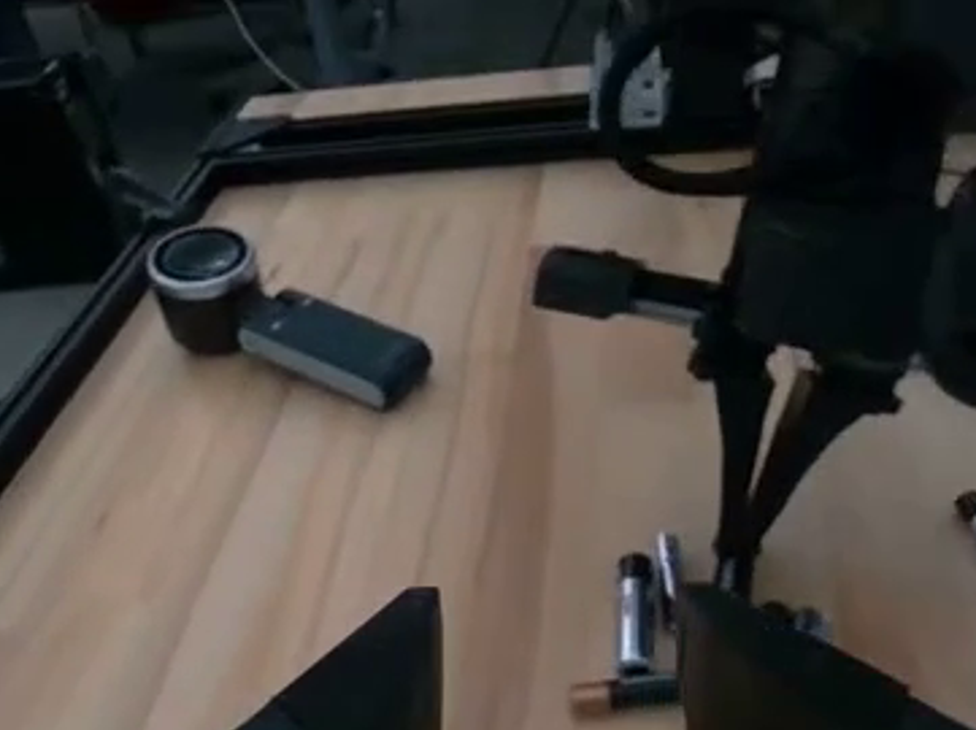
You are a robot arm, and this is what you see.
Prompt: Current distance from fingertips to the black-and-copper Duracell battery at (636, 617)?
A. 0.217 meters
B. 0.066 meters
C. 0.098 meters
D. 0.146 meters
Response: A

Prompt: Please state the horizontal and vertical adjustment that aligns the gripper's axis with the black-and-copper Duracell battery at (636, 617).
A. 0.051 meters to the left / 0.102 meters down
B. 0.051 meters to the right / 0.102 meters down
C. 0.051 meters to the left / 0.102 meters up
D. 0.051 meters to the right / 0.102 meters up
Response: B

